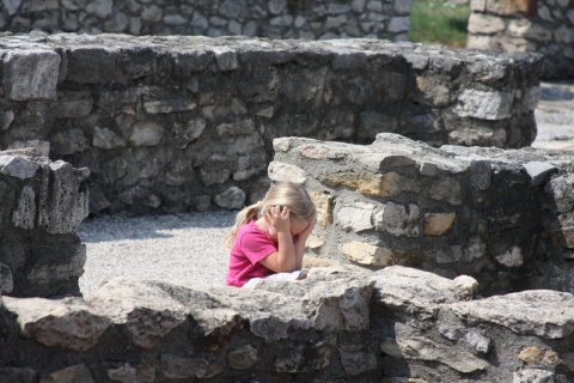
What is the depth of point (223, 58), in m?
14.74
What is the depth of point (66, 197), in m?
8.86
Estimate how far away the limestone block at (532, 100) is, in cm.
1790.6
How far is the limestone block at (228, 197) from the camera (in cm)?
1541.0
